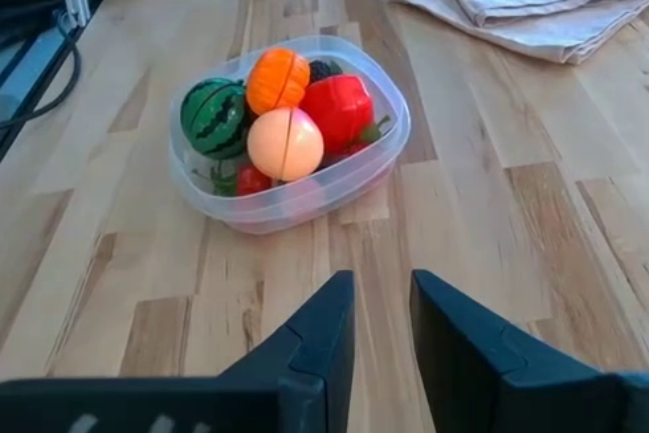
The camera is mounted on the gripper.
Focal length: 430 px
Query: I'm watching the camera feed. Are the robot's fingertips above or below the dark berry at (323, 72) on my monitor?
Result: below
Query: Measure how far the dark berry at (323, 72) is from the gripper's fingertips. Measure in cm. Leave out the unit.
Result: 24.3
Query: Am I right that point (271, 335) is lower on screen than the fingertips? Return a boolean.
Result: true
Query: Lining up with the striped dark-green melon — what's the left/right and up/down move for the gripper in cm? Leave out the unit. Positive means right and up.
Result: (-10.5, 1.7)
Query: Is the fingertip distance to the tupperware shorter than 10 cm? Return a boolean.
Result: false
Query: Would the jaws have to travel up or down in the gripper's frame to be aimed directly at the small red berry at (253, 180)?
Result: down
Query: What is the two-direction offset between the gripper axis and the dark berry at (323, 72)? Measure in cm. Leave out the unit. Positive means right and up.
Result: (-2.9, 4.4)
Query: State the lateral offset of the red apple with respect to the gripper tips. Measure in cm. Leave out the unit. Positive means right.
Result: -1.9
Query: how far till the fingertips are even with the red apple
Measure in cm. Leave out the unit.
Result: 20.4
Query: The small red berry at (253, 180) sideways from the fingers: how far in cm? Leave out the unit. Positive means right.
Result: -7.6
